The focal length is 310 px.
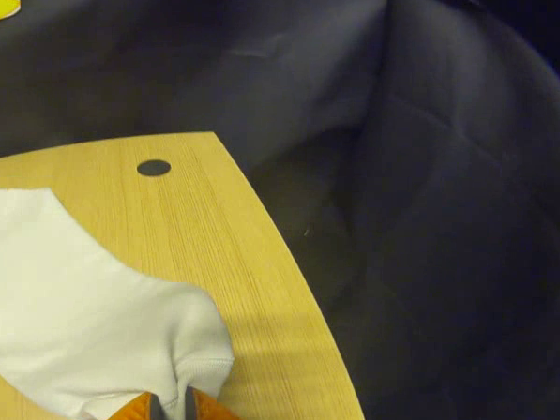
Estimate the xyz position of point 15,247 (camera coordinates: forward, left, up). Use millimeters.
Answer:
(249, 303, -36)

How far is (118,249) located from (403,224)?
1.782 feet

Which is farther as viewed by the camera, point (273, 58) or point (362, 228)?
point (362, 228)

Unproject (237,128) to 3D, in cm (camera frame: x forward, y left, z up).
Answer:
(63.4, 7.9, 20.1)

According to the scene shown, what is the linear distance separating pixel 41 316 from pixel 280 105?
607 mm

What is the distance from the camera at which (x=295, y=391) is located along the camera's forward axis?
22.4cm

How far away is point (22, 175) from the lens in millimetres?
378

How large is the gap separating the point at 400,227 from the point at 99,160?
60.3 cm

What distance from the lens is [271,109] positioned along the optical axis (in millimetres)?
624

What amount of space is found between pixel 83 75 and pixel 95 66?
0.030 metres

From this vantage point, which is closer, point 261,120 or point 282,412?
point 282,412

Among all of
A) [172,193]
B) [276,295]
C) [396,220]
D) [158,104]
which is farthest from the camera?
[396,220]

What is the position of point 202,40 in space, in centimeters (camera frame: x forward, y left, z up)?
(48.2, 10.5, 37.4)

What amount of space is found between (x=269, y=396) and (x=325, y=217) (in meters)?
0.630

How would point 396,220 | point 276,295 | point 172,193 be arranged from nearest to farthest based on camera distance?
1. point 276,295
2. point 172,193
3. point 396,220

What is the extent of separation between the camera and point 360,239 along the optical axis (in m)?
0.714

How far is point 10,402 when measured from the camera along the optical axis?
123 millimetres

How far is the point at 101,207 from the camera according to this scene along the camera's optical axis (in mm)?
357

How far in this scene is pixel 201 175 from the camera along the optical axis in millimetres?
472

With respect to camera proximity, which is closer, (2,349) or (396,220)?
(2,349)

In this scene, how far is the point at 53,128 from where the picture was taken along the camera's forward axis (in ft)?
1.474

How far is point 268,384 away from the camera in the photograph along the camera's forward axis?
0.223m

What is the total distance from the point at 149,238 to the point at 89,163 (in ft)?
0.802
